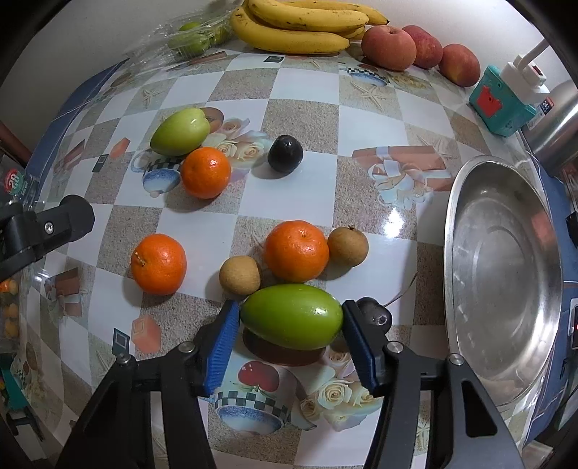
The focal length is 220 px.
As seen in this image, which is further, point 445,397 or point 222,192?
point 222,192

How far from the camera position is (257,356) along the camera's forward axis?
5.17 inches

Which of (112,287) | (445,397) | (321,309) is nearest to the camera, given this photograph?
(445,397)

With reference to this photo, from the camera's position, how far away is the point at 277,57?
0.202m

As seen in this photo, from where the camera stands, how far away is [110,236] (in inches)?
6.13

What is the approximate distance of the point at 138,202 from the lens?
0.162 metres

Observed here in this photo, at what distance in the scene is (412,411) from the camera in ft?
0.136

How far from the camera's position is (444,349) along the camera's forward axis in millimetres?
127

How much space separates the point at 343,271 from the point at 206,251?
0.096 metres

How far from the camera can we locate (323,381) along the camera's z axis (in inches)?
4.95

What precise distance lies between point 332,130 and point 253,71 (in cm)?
13.0

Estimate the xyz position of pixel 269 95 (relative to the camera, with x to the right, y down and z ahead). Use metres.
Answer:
(-0.018, -0.152, 0.182)

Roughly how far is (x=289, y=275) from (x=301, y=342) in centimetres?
3.7

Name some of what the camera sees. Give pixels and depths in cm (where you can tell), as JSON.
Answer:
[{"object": "steel bowl", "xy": [505, 274]}, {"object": "green fruit", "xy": [290, 317], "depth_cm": 10.6}]

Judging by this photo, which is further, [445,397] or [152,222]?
[152,222]

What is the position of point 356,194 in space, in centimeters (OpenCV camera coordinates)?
(5.1, -4.0, 15.7)

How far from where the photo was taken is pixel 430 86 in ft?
0.637

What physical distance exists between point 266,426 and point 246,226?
5.74 inches
